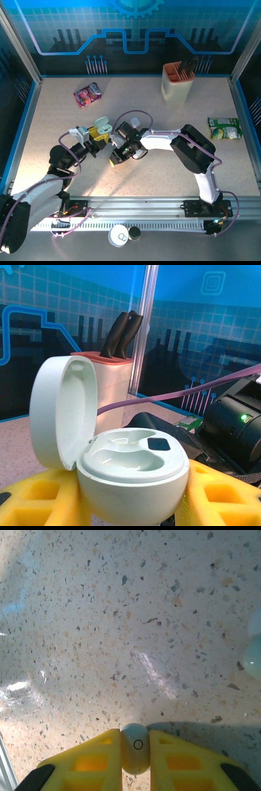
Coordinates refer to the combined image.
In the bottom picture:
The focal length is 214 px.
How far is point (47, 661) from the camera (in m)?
0.14
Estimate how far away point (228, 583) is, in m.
0.07
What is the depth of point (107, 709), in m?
0.11
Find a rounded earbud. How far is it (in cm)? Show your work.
Position in the image: (135, 752)
Endpoints: (135, 723), (136, 774)
Apparent size = sqrt((136 - 135)^2 + (774 - 723)^2) = 51 px
True size: about 2.1 cm
Depth = focal length * true size / apparent size = 214 * 2.1 / 51 = 8.8 cm
